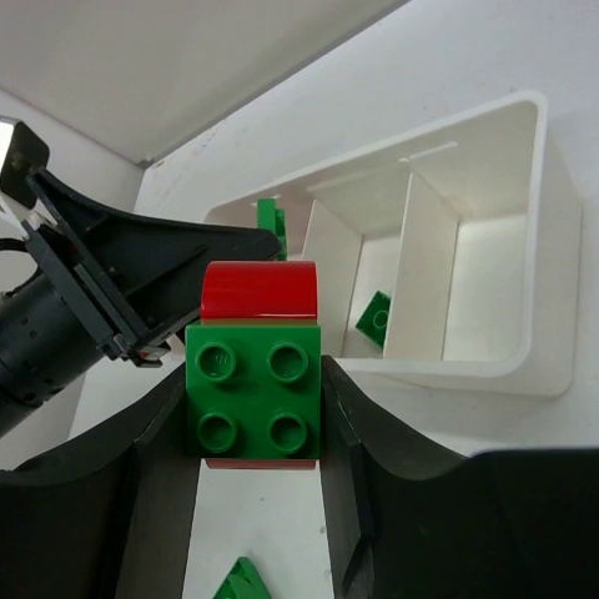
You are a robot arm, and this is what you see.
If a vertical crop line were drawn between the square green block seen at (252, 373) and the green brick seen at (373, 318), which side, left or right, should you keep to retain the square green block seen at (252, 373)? Left.
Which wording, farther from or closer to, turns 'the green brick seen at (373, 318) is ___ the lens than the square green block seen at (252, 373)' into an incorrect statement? Closer to.
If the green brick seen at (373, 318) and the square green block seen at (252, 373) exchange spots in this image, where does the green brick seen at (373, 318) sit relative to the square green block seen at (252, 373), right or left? Left.
